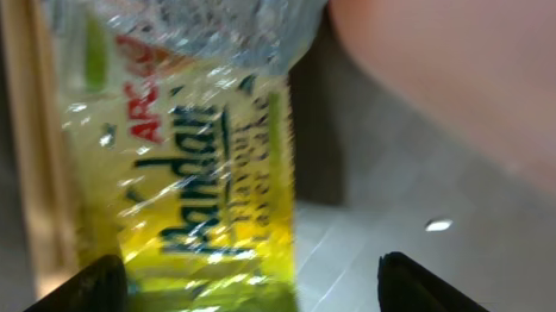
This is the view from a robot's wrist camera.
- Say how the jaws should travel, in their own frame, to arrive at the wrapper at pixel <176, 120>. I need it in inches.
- Move the gripper 0.7 inches left, 1.4 inches up and 0.5 inches forward.
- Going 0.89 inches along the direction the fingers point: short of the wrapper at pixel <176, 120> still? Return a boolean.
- False
